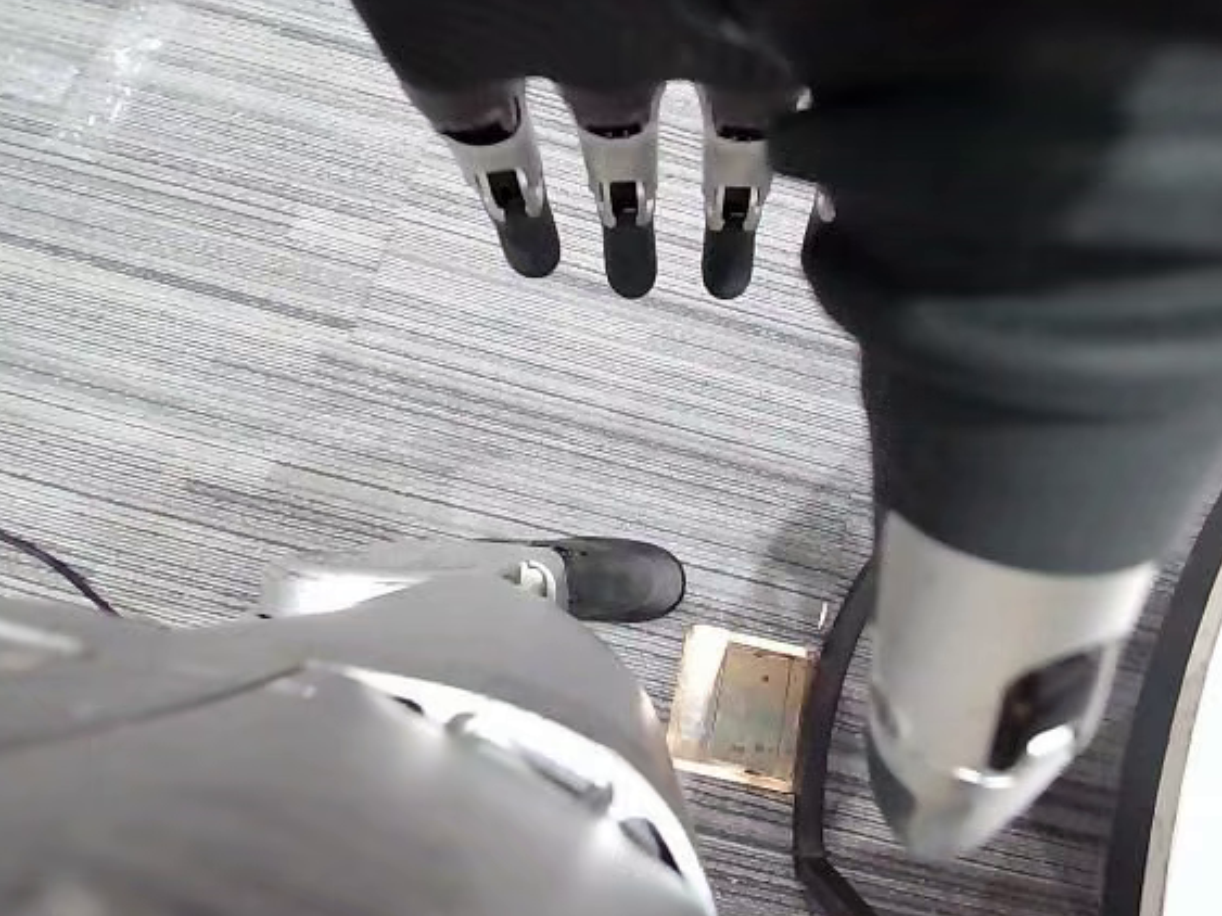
gripper aperture needed for the small brass floor plate at (x=741, y=684)? (Unit: millimetres) A rough figure will do. Just the number. 102
